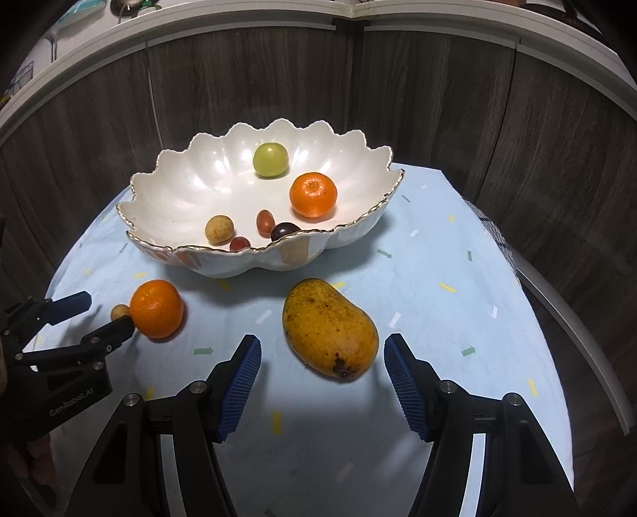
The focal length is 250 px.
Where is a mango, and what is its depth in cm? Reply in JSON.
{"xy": [333, 334], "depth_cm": 12.9}
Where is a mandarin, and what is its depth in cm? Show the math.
Location: (313, 191)
Opposite edges: (290, 200), (336, 189)
Size in pixels = sqrt((336 - 290)**2 + (200 - 189)**2) = 47 px
Real size ~ 4.5 cm
Depth = focal length * real size / size in pixels = 250 * 4.5 / 47 = 23.9 cm
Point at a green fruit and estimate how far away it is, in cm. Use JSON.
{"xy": [268, 160], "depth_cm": 27.8}
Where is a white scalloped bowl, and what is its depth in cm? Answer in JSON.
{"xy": [206, 180], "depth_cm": 28.3}
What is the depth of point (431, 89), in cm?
30.3
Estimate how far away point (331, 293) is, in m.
0.15
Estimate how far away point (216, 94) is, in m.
0.34
